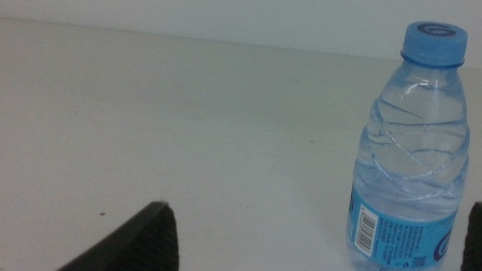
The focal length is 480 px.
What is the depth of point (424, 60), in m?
0.239
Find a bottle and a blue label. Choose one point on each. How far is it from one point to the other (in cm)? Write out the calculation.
Bottle: pixel (411, 161), depth ≈ 25.8 cm
Blue label: pixel (404, 244), depth ≈ 27.5 cm
Gap across the image ≈ 4.9 cm
Depth gap = 27.5 − 25.8 = 1.7 cm
Distance = √(gap across the image² + depth gap²) = √(4.9² + 1.7²) = 5.2 cm
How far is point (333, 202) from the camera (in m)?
0.377
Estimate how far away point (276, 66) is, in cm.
60.7
